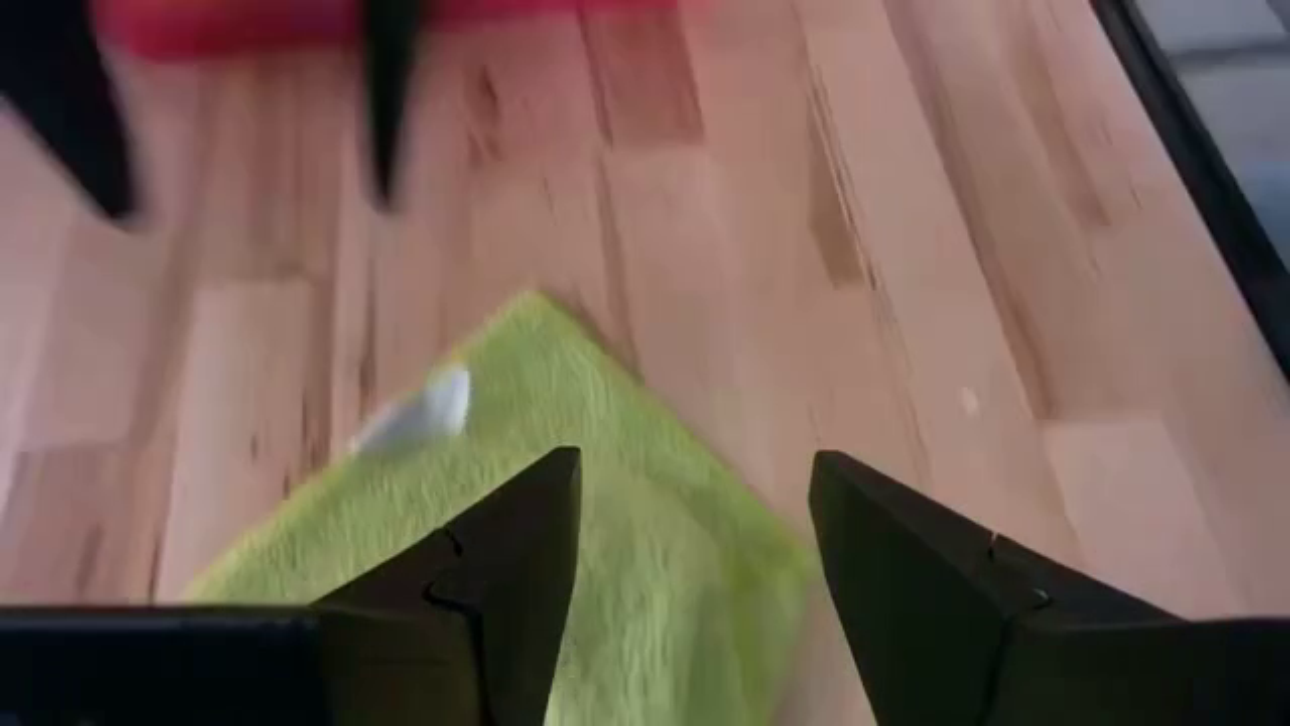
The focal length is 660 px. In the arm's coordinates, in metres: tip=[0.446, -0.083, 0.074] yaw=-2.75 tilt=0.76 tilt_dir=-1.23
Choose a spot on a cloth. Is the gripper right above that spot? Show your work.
Cloth: pixel (696, 567)
Spot straight below the gripper: (673, 554)
Gap right in the picture ≈ 0.006 m
Gap up in the picture ≈ -0.004 m
Picture right, in the arm's axes = (cos(yaw), sin(yaw)) = (cos(-2.75), sin(-2.75)) = (-0.924, -0.382)
Picture up, in the arm's axes = (-sin(yaw), cos(yaw)) = (0.382, -0.924)
Move = gap right × picture right + gap up × picture up = 0.006 × (-0.924, -0.382) + (-0.004) × (0.382, -0.924) = (-0.007, 0.001) m
Target = tip + move = (0.446, -0.083) + (-0.007, 0.001) = (0.439, -0.082) m
Distance to move = √((-0.007)² + 0.001²) = 0.007 m
Lined up (within 0.02 m)? 0.007 < 0.02, so yes
